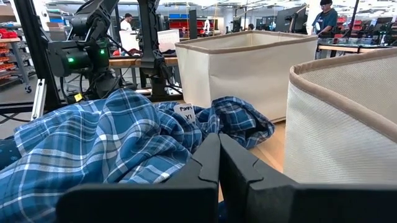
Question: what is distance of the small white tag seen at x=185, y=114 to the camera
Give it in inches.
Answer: About 13.5 inches

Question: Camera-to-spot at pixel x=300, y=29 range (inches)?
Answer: About 144.6 inches

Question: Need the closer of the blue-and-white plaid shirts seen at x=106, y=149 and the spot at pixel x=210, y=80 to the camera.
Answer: The blue-and-white plaid shirts seen at x=106, y=149

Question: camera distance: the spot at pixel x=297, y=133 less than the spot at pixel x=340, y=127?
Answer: Nope

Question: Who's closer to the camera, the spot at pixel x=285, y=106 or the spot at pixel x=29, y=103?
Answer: The spot at pixel x=285, y=106

